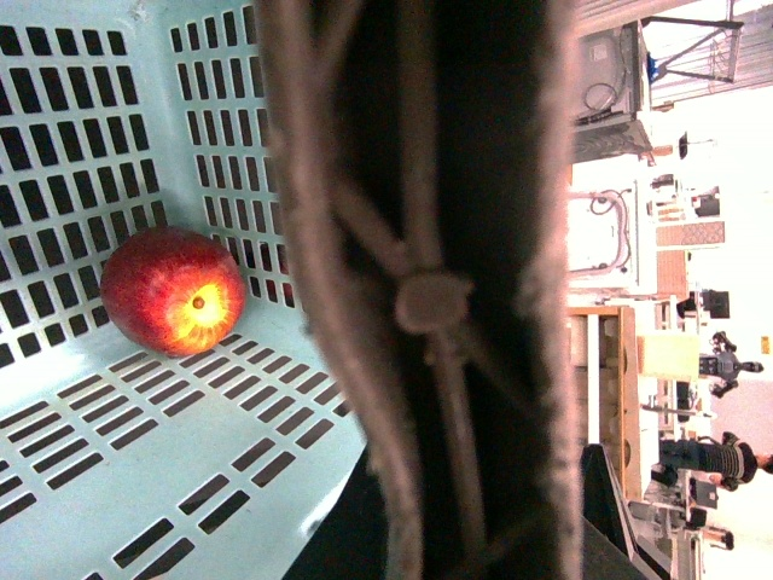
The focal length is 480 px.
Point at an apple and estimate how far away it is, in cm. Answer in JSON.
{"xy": [172, 290], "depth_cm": 27.2}
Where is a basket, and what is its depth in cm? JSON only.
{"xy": [157, 459], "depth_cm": 24.1}
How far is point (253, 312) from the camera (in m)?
0.336
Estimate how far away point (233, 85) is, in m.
0.273
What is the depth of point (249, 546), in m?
0.067
